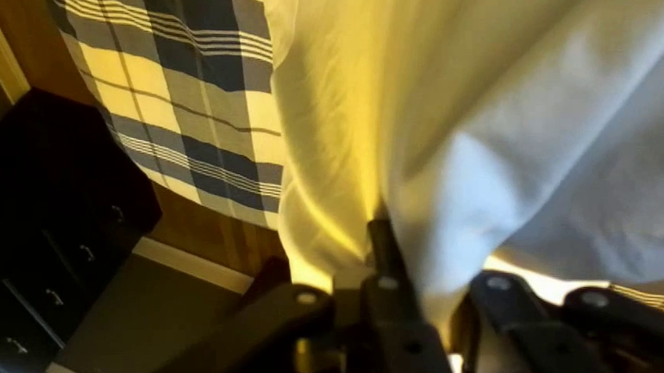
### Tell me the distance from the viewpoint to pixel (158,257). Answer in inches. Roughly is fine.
Roughly 113 in.

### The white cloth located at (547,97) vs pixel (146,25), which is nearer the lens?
Looks like the white cloth located at (547,97).

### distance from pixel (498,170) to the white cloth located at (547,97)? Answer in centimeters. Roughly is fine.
About 2 cm apart.

